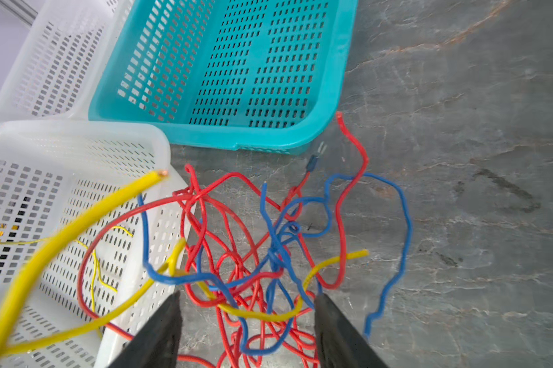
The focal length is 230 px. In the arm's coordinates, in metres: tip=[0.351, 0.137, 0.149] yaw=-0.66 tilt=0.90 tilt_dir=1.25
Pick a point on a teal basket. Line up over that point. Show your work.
Teal basket: pixel (226, 64)
Going straight down, the gripper lands at: (301, 286)
Gap right in the picture ≈ -0.082 m
Gap up in the picture ≈ 0.282 m
Picture right, in the arm's axes = (cos(yaw), sin(yaw)) = (cos(-0.66), sin(-0.66)) = (0.790, -0.613)
Picture up, in the arm's axes = (-sin(yaw), cos(yaw)) = (0.613, 0.790)
Move = gap right × picture right + gap up × picture up = -0.082 × (0.790, -0.613) + 0.282 × (0.613, 0.790) = (0.108, 0.273) m
Target = tip + move = (0.351, 0.137) + (0.108, 0.273) = (0.459, 0.410) m
Distance to move = √(0.108² + 0.273²) = 0.294 m
Lined up already (within 0.02 m)? 0.294 ≥ 0.02, so no
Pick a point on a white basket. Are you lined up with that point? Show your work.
White basket: pixel (50, 165)
Going straight down, the gripper lands at: (301, 286)
Gap right in the picture ≈ -0.384 m
Gap up in the picture ≈ 0.167 m
Picture right, in the arm's axes = (cos(yaw), sin(yaw)) = (cos(-0.66), sin(-0.66)) = (0.790, -0.613)
Picture up, in the arm's axes = (-sin(yaw), cos(yaw)) = (0.613, 0.790)
Move = gap right × picture right + gap up × picture up = -0.384 × (0.790, -0.613) + 0.167 × (0.613, 0.790) = (-0.201, 0.367) m
Target = tip + move = (0.351, 0.137) + (-0.201, 0.367) = (0.150, 0.504) m
Distance to move = √((-0.201)² + 0.367²) = 0.418 m
Lined up (within 0.02 m)? 0.418 ≥ 0.02, so no
